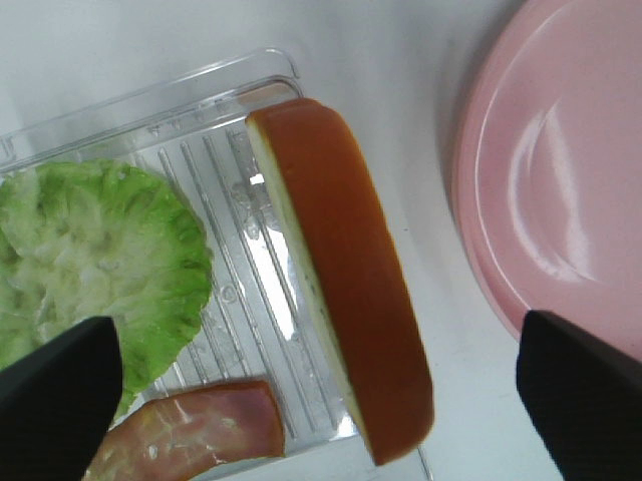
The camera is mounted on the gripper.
From the camera, how far is pixel [612, 226], in cm? 24.1 cm
For this image, determine the depth of pixel [57, 121]. Answer in cm. 23.3 cm
Need depth of pixel [629, 312] from the camera. Answer in cm. 24.7 cm
From this vantage point, how far off is pixel [370, 59], in cm? 23.1 cm
Say the depth of pixel [275, 235]. Answer in cm. 24.4 cm
Give the 3D distance separating pixel [246, 339] and pixel [281, 349]. Answer in cm. 1.9 cm
Range to pixel [246, 339], in cm? 25.2 cm
I'd like to know the distance between pixel [57, 121] and pixel [612, 226]. Answer in cm. 26.8 cm
